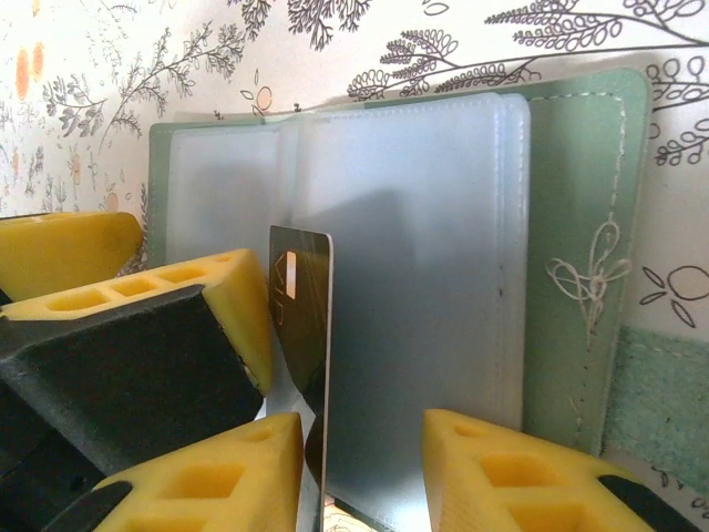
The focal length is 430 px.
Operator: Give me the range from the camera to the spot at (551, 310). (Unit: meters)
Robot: 0.082 m
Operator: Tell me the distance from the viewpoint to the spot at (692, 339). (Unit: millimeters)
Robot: 68 mm
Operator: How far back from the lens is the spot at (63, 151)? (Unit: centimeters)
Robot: 26.3 cm
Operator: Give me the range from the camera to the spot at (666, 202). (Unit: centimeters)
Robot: 7.0 cm
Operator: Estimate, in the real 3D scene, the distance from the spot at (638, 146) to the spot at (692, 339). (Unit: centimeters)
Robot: 3.3 cm
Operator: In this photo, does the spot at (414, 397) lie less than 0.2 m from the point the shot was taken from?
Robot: Yep
